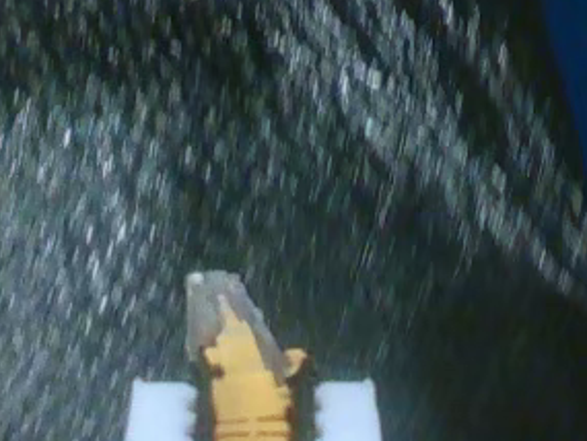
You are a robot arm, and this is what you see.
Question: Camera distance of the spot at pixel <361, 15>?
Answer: 50.6cm

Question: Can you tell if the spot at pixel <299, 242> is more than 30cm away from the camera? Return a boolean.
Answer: true

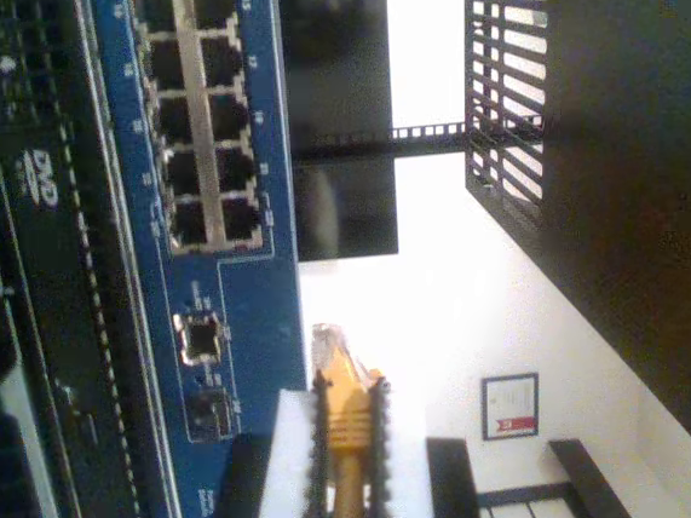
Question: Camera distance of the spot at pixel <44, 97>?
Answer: 17.8cm

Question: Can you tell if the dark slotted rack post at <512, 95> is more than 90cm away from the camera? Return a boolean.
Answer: false

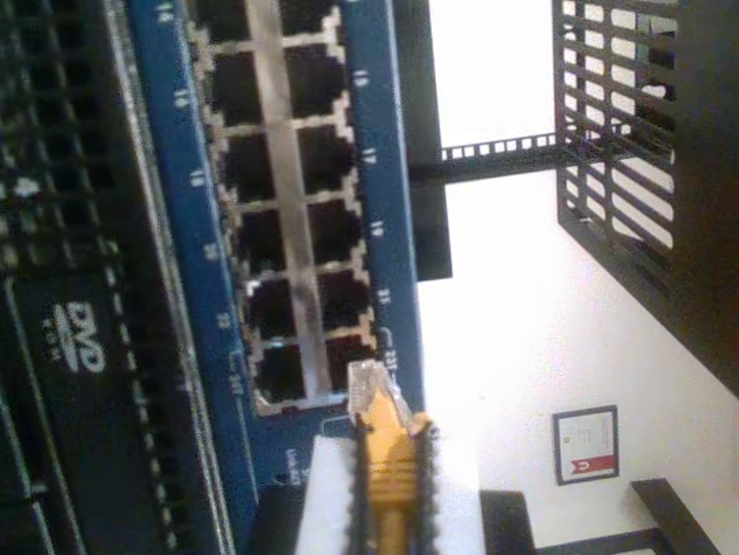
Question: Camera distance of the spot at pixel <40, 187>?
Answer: 13.7cm

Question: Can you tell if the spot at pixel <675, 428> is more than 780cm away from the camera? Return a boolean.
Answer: false

